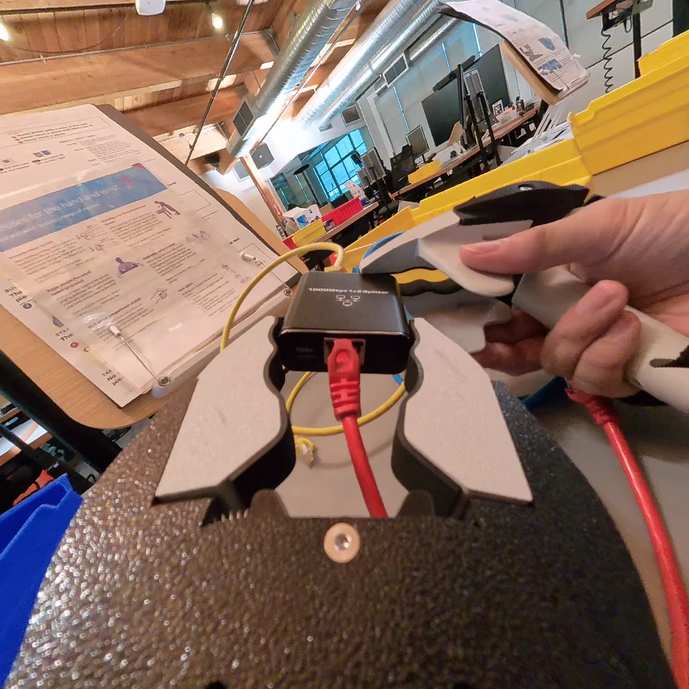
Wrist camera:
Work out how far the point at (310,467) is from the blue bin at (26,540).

176 mm.

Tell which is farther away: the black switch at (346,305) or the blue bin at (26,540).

The blue bin.

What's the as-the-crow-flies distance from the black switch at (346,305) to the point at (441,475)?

80 mm.

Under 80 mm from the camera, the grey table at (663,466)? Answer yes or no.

No.

